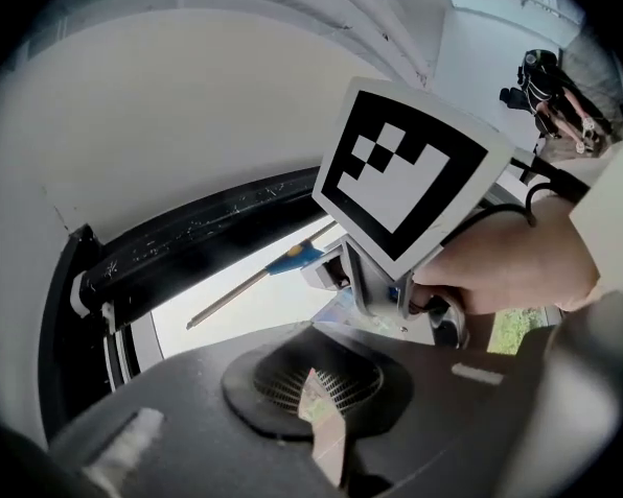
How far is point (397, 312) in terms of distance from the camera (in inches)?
3.73

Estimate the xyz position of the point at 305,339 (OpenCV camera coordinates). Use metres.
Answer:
(-0.003, 0.046, 0.073)

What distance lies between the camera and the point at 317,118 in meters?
0.29

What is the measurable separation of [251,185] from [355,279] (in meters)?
0.26

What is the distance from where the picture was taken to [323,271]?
0.445ft

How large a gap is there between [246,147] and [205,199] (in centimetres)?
11.3

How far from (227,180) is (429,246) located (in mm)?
296

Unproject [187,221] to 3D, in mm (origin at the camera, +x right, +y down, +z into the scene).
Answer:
(-125, -27, 134)

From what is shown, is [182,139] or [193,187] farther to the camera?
[193,187]

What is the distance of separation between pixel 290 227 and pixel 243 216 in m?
0.06

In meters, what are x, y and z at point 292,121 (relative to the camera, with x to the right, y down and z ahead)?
(-0.037, -0.248, 0.255)

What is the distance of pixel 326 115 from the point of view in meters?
0.30

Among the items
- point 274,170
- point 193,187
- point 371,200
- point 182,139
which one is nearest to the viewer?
point 371,200

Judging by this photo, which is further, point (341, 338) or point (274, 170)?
point (274, 170)

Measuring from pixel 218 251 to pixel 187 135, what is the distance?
18.2 cm

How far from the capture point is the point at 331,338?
0.07 meters

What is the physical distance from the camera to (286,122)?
0.25 metres

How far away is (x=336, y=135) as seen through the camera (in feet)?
0.25

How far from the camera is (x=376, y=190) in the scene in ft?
0.23

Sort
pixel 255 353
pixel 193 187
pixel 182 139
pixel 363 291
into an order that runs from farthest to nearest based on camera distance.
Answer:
pixel 193 187
pixel 182 139
pixel 363 291
pixel 255 353

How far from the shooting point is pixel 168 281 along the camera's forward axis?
114 mm

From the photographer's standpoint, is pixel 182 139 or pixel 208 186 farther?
pixel 208 186

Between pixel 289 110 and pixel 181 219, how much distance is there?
26.8 centimetres
